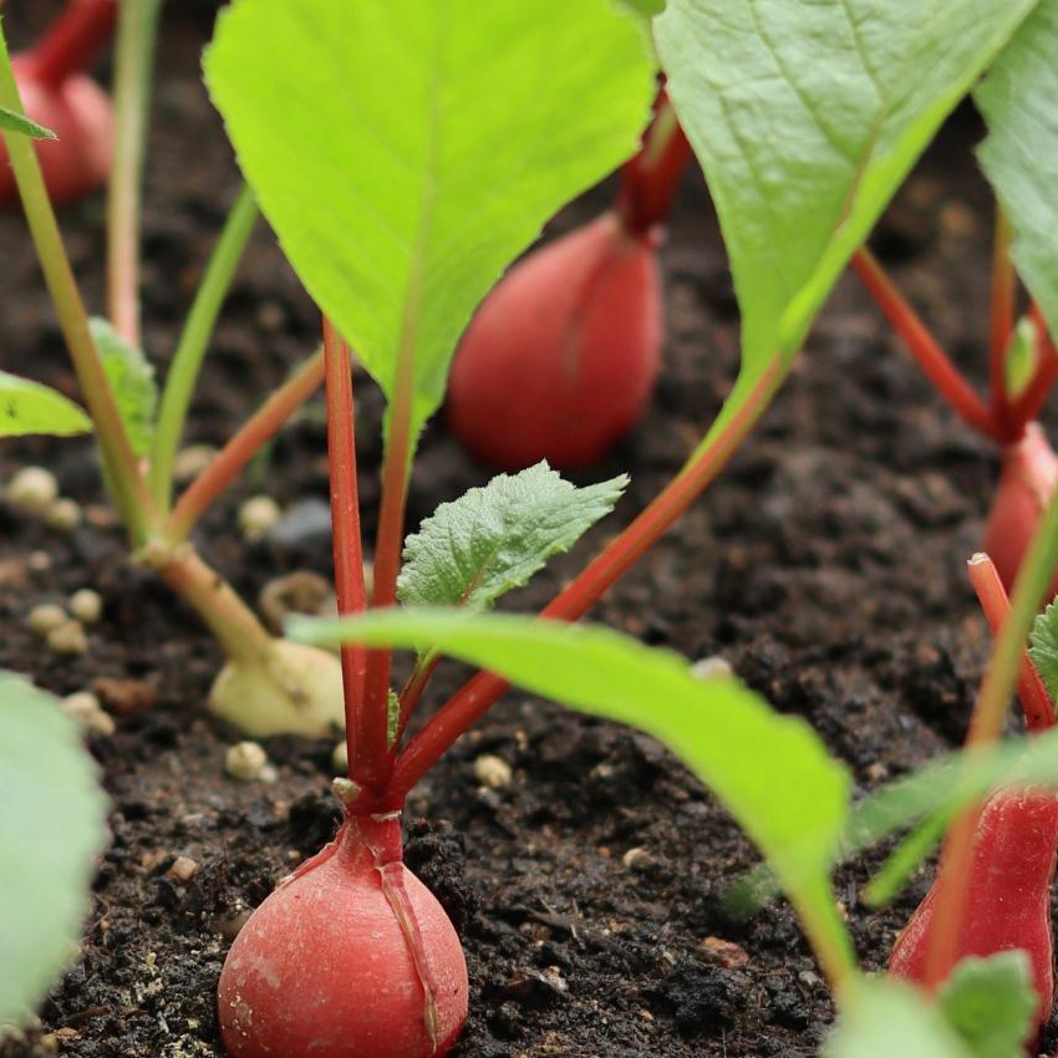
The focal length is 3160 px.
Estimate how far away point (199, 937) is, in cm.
31.6
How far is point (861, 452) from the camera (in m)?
0.419
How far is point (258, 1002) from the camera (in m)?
0.291
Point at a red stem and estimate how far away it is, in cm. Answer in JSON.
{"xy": [588, 585], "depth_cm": 29.4}
